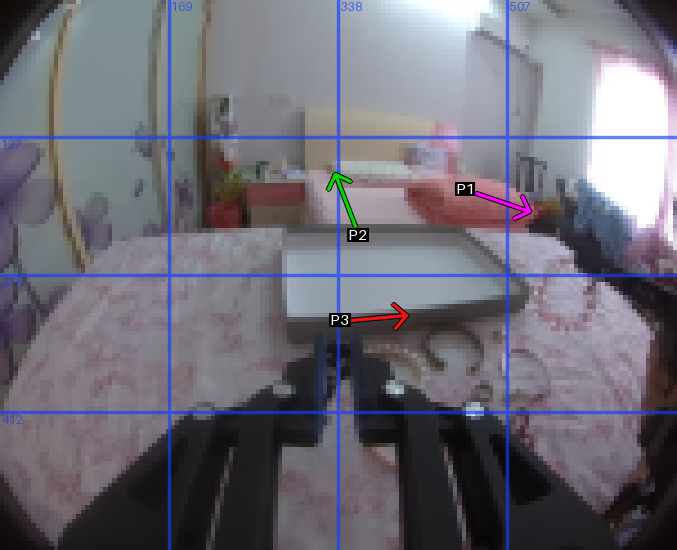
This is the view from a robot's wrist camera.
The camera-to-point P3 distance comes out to 24.8 cm.
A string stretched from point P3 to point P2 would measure 175.7 cm.
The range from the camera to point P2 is 181.8 cm.
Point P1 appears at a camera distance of 118.7 cm.
